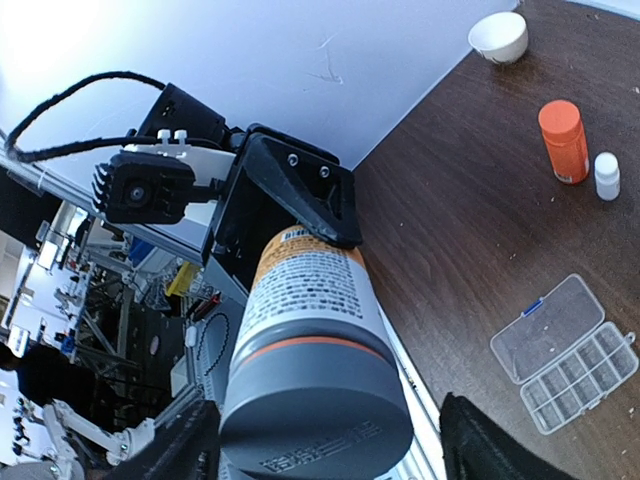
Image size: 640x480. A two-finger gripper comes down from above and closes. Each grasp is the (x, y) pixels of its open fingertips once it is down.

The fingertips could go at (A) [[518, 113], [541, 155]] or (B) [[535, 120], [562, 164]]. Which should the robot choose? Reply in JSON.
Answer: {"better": "B", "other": "slips"}

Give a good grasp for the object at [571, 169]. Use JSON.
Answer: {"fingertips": [[536, 139], [590, 127]]}

